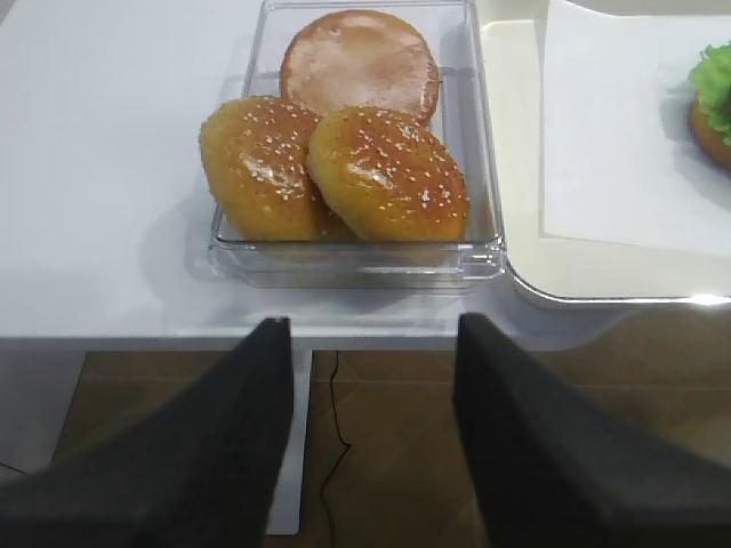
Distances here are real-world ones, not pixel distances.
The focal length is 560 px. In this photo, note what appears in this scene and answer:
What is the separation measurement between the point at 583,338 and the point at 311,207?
0.491 ft

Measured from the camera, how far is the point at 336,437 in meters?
1.02

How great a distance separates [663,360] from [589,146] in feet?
2.95

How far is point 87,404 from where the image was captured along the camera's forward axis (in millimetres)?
1083

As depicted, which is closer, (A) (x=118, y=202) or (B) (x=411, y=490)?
(A) (x=118, y=202)

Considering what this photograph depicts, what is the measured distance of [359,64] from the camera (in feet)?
1.18

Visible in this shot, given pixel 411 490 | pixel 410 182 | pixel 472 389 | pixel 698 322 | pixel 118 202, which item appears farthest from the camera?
pixel 698 322

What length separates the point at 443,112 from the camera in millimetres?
370

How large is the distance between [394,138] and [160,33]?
0.856ft

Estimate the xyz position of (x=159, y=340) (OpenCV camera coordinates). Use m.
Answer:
(-0.105, 0.047, 0.284)

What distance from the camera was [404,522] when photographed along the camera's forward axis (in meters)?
0.93

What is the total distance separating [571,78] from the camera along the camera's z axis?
38.6cm

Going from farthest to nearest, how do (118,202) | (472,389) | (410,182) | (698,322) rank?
1. (698,322)
2. (118,202)
3. (410,182)
4. (472,389)

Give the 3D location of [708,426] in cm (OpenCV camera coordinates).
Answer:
(61.4, 32.0, 101.3)

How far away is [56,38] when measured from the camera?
0.43 meters

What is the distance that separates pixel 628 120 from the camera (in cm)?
36.2

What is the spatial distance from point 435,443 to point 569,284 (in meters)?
0.79

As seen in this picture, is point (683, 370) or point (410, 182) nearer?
point (410, 182)

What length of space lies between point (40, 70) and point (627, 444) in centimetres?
46.3

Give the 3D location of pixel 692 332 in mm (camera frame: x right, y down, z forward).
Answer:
(642, 167, 1111)

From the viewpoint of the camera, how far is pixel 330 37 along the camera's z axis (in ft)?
1.21

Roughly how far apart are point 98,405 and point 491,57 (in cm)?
100.8

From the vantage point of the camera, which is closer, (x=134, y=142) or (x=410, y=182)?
(x=410, y=182)
